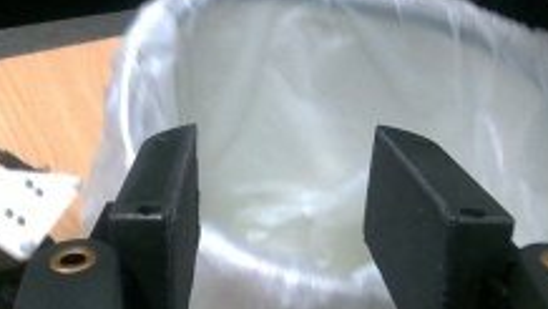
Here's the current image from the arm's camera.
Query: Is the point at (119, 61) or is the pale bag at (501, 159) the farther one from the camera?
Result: The pale bag at (501, 159)
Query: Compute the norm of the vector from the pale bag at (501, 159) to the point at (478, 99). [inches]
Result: ~1.3 in
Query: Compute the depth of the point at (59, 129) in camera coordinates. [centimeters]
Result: ~51.5 cm
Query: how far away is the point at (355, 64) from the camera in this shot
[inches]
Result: ~12.0 in
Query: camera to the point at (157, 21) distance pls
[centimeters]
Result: ~22.4 cm
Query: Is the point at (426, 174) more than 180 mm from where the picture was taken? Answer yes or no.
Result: No
